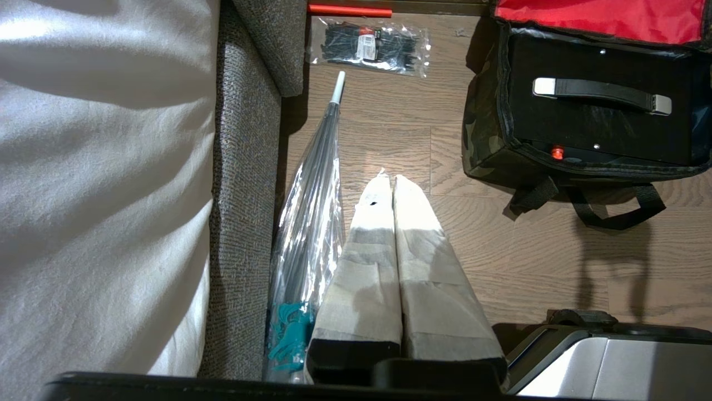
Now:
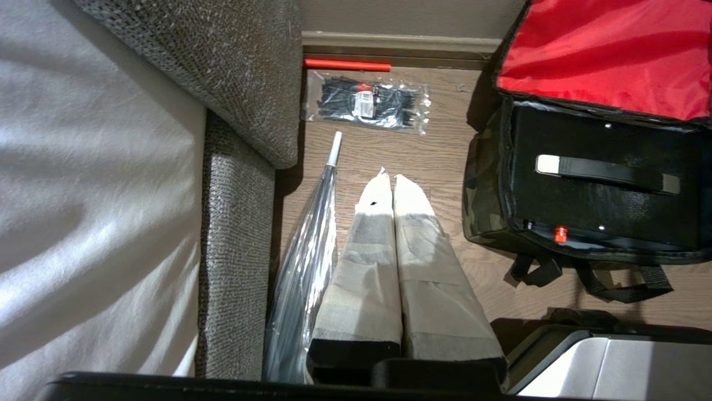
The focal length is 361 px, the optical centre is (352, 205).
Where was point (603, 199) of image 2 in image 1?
[597, 119]
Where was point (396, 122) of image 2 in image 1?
[397, 65]
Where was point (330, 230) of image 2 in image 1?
[334, 165]
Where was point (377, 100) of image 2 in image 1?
[379, 43]
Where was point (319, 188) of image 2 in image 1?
[323, 124]
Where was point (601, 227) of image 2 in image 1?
[595, 146]
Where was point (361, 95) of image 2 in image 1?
[363, 38]
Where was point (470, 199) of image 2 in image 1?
[470, 132]
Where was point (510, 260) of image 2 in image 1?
[509, 195]
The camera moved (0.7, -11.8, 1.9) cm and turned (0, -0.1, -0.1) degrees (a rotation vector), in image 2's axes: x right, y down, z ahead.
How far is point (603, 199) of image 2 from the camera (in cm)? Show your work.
Match in image 1: (597, 119)
Lens distortion: small
Corrected for the turn = (597, 119) rotated by (0, 0.1, 0.1) degrees = (598, 119)
Shift in y = 119 − 199 = -80 px
Pixels from centre = 119 − 205 = -86 px
Depth = (focal length × move down − pixels from centre × move ahead) ÷ shift = (361 × (-11.8) − (-86) × 1.9) ÷ (-80) = (-4259.8 − (-163.4)) ÷ (-80) = -4096.4 ÷ (-80) = 51.2 cm
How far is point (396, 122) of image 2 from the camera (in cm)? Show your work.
Match in image 1: (397, 65)
Lens distortion: small
Corrected for the turn = (397, 65) rotated by (0, 0.1, 0.1) degrees = (398, 65)
Shift in y = 65 − 122 = -57 px
Pixels from centre = 65 − 205 = -140 px
Depth = (focal length × move down − pixels from centre × move ahead) ÷ shift = (361 × (-11.8) − (-140) × 1.9) ÷ (-57) = (-4259.8 − (-266)) ÷ (-57) = -3993.8 ÷ (-57) = 70.1 cm
